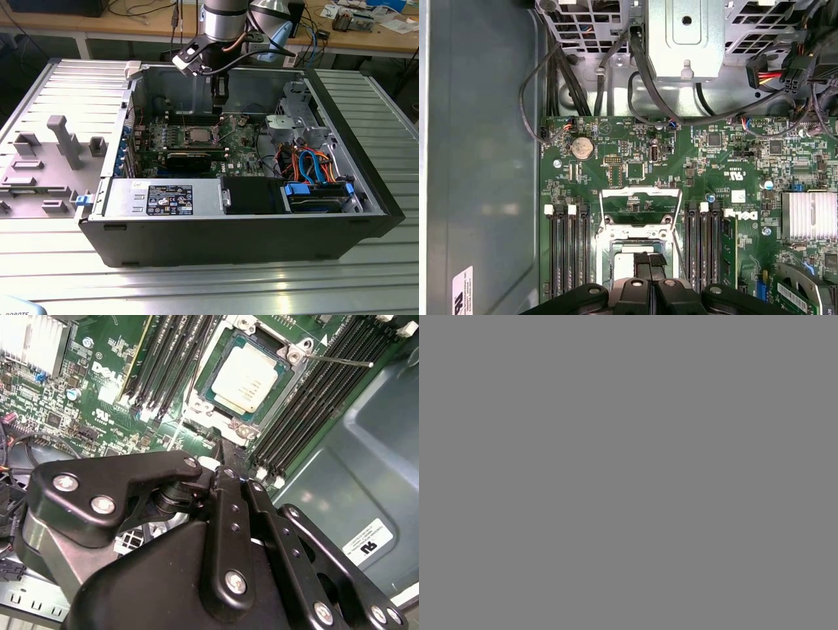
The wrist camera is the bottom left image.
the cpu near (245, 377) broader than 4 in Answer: no
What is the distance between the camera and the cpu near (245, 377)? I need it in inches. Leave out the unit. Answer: 8.0
